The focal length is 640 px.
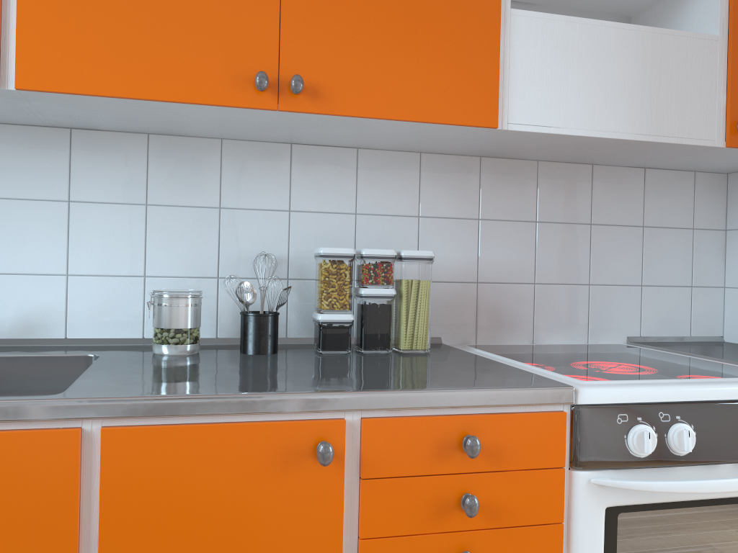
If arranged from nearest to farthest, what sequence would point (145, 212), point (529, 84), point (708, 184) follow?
point (529, 84) → point (145, 212) → point (708, 184)

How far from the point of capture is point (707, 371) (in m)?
1.43

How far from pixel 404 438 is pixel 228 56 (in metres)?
0.86

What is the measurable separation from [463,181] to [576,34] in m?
0.49

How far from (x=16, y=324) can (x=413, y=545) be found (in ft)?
3.62

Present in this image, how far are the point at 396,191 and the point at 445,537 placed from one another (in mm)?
975

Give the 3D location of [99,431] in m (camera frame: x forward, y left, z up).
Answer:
(1.01, 0.40, -0.26)

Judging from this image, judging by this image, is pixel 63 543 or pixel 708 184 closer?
pixel 63 543

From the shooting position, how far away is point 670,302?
80.2 inches

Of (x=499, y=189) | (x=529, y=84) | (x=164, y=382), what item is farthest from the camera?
(x=499, y=189)

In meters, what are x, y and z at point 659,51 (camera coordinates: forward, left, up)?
(1.61, -0.78, 0.55)

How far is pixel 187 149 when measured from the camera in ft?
5.51

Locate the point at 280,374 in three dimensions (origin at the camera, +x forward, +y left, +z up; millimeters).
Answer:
(1252, 135, -207)

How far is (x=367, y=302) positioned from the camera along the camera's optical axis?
1.58 meters

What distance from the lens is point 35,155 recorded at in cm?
159

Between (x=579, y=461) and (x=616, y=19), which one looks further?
(x=616, y=19)

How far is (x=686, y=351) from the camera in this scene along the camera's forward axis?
178 centimetres

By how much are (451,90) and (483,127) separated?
113mm

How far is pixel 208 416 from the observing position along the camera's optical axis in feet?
3.46

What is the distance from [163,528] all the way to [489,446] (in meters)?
0.58

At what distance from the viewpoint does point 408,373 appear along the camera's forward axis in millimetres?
1305

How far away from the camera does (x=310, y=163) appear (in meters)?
1.76

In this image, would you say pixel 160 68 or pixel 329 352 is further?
pixel 329 352
